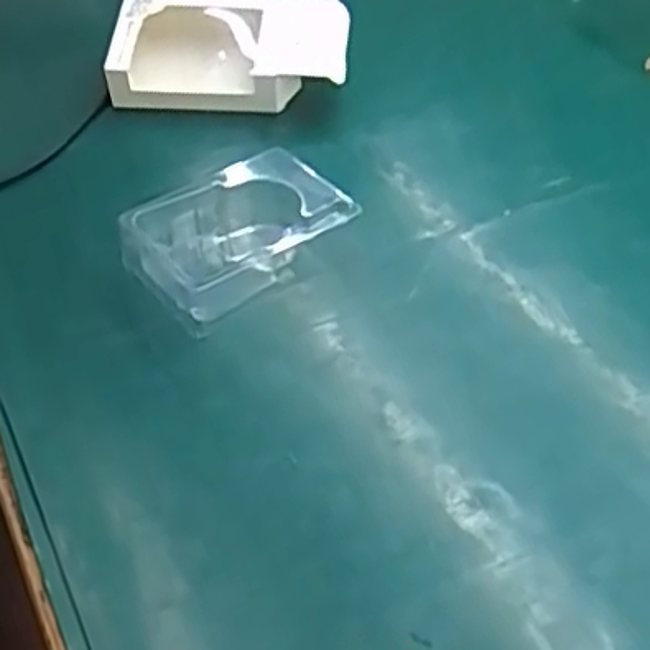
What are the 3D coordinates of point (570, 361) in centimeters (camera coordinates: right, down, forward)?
(14.2, 2.1, 56.6)

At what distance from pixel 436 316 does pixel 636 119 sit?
0.960 feet

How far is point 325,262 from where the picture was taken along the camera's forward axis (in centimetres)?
62.3

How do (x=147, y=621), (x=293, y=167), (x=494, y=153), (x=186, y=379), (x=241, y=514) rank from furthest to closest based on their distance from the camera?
1. (x=494, y=153)
2. (x=293, y=167)
3. (x=186, y=379)
4. (x=241, y=514)
5. (x=147, y=621)

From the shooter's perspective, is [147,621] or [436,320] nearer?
[147,621]

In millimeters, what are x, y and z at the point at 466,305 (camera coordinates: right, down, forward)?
(87, -12, 601)

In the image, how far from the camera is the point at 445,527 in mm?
482

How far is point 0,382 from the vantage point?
1.863 feet

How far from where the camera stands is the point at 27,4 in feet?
4.163

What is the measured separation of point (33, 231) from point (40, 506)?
246 mm

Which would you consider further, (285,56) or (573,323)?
(285,56)

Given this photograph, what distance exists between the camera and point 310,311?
59.4cm

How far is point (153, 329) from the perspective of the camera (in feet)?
1.912

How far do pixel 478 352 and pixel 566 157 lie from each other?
22.5 centimetres

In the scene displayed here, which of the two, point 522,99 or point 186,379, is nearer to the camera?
point 186,379

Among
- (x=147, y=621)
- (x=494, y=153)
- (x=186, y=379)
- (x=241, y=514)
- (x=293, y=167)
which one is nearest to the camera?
(x=147, y=621)

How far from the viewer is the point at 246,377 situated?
55.9 cm

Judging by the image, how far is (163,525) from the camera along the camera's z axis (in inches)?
19.00

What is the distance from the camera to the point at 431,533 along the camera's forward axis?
18.87 inches

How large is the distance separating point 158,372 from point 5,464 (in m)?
0.104

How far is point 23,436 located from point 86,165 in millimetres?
260

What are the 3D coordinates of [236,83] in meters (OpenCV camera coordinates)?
(-0.070, -0.189, 0.739)

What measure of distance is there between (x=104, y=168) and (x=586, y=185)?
353 millimetres
